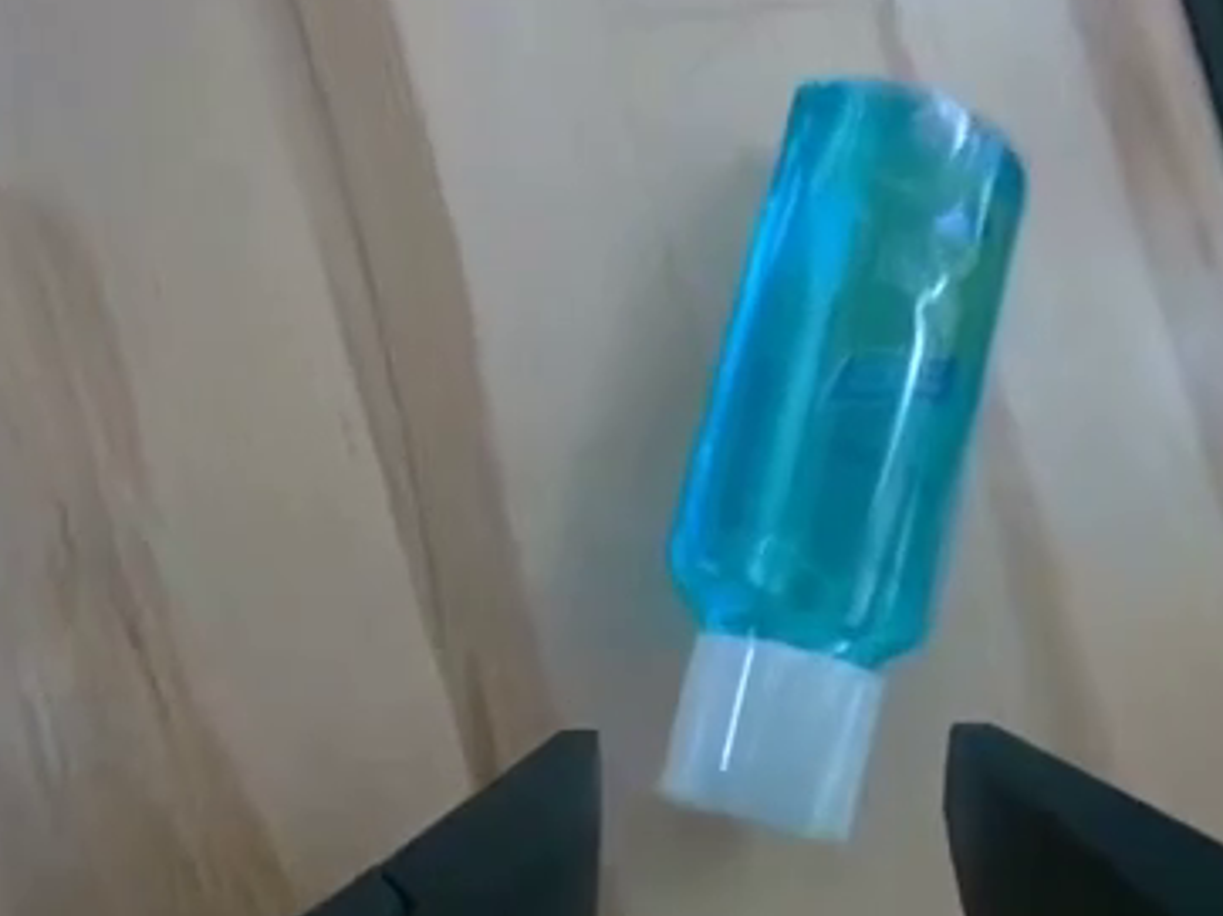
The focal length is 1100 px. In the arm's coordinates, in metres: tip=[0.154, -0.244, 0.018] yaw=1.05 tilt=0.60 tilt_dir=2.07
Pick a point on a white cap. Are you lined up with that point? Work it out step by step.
White cap: pixel (771, 728)
Where the gripper would land if lowered straight down: (742, 753)
Gap right in the image ≈ 0.003 m
Gap up in the image ≈ 0.003 m
Image right, in the arm's axes = (cos(yaw), sin(yaw)) = (cos(1.05), sin(1.05)) = (0.498, 0.867)
Image up, in the arm's axes = (-sin(yaw), cos(yaw)) = (-0.867, 0.498)
Move = gap right * image right + gap up * image up = 0.003 * (0.498, 0.867) + 0.003 * (-0.867, 0.498) = (-0.001, 0.004) m
Target = tip + move = (0.154, -0.244) + (-0.001, 0.004) = (0.153, -0.240) m
Length of the move = sqrt((-0.001)^2 + 0.004^2) = 0.004 m
Lined up (within 0.02 m)? 0.004 < 0.02, so yes
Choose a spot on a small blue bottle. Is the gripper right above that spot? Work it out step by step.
Small blue bottle: pixel (819, 501)
Where the gripper would land if lowered straight down: (742, 753)
Gap right in the image ≈ 0.006 m
Gap up in the image ≈ 0.028 m
Image right, in the arm's axes = (cos(yaw), sin(yaw)) = (cos(1.05), sin(1.05)) = (0.498, 0.867)
Image up, in the arm's axes = (-sin(yaw), cos(yaw)) = (-0.867, 0.498)
Move = gap right * image right + gap up * image up = 0.006 * (0.498, 0.867) + 0.028 * (-0.867, 0.498) = (-0.021, 0.019) m
Target = tip + move = (0.154, -0.244) + (-0.021, 0.019) = (0.133, -0.225) m
Length of the move = sqrt((-0.021)^2 + 0.019^2) = 0.028 m
Lined up (within 0.02 m)? 0.028 >= 0.02, so no
